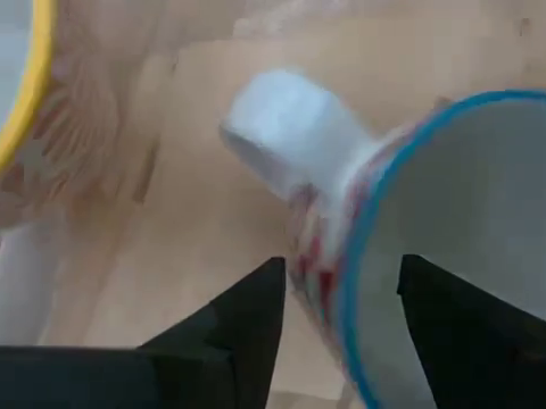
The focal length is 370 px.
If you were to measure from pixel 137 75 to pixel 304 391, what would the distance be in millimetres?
160

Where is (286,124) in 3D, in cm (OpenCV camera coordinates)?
(0.3, -1.9, 9.0)

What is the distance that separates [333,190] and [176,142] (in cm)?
9.2

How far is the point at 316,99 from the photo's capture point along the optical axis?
8.9cm

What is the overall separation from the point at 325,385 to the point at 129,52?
0.568 feet

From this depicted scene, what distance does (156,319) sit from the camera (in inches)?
6.32

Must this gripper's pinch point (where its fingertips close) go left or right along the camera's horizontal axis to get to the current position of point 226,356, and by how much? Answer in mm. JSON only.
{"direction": "left", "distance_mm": 27}

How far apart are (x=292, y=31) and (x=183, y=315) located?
0.135 meters

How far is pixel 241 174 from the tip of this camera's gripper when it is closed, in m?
0.074

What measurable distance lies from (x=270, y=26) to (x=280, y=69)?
19 mm

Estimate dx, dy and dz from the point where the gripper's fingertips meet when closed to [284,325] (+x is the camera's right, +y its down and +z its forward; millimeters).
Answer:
(-15, 37, 64)

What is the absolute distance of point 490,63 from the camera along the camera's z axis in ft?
0.622

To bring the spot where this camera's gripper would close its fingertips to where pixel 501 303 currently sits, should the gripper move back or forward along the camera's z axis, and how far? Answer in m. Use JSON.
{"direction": "back", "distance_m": 0.037}

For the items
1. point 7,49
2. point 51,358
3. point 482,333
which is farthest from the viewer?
point 7,49

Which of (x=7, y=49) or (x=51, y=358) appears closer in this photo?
(x=51, y=358)

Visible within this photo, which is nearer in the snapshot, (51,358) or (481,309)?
(51,358)

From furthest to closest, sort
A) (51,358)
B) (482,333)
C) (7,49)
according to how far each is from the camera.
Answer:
(7,49)
(482,333)
(51,358)

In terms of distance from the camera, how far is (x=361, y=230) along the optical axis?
7.3 centimetres

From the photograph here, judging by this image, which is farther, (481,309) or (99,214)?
(99,214)

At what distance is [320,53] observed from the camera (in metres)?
0.170

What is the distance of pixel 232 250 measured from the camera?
0.543 feet

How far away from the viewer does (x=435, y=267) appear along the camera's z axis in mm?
91

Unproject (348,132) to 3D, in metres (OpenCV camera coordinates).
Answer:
(0.019, -0.018, 0.090)

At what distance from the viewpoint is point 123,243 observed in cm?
15.7

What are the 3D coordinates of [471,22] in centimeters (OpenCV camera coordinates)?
(10.5, -9.7, 18.6)

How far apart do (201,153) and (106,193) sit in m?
0.041

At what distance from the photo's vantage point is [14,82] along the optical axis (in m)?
0.147
